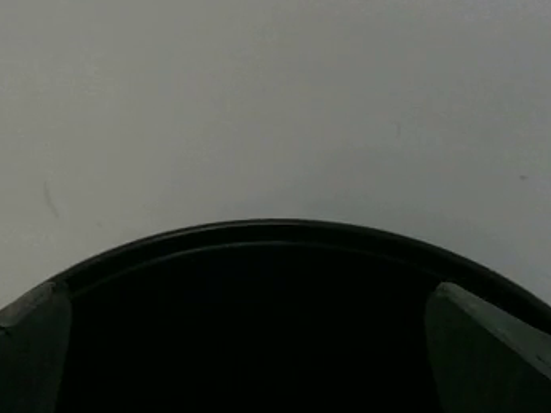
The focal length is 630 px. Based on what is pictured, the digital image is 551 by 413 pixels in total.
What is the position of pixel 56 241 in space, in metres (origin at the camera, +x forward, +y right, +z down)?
(0.472, -0.166, 0.026)

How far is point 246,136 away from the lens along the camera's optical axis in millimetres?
342

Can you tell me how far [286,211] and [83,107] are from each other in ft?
0.50

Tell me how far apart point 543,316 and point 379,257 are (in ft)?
0.24

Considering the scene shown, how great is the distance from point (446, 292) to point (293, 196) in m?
0.21

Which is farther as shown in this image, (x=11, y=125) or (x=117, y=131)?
(x=11, y=125)

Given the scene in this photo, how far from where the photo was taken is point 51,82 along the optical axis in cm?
40.2

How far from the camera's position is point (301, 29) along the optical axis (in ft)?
0.98

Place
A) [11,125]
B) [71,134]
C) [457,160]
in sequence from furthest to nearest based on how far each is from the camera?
[11,125] → [71,134] → [457,160]

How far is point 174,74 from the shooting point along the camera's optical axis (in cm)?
34.8

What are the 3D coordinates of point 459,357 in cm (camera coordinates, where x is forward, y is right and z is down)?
(12.7, 3.7, 3.1)

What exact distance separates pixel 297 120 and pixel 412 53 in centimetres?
7.0

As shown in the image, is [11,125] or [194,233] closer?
[194,233]

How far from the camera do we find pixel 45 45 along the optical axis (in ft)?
1.28

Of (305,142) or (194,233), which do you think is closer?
(194,233)

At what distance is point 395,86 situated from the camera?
0.29m

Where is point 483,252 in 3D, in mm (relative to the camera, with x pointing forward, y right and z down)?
(301, 99, 22)

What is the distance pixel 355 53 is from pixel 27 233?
31.6cm

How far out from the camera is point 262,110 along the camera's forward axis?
1.083 feet

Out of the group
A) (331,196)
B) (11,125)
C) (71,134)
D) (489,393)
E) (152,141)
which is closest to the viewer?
(489,393)

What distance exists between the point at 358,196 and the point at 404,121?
0.05 meters

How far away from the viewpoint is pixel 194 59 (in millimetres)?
338

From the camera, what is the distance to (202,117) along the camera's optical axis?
352 mm
